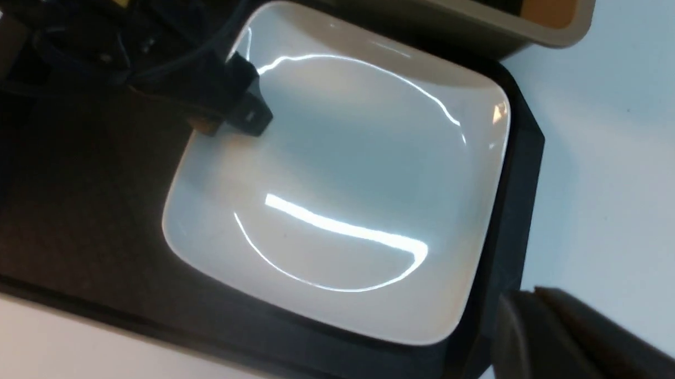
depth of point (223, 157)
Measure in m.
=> 0.404 meters
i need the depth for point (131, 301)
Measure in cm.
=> 36.7 centimeters
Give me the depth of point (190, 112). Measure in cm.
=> 32.8 centimeters
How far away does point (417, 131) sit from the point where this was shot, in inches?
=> 17.0 inches
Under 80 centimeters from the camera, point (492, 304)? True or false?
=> true
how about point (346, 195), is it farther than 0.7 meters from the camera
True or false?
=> false
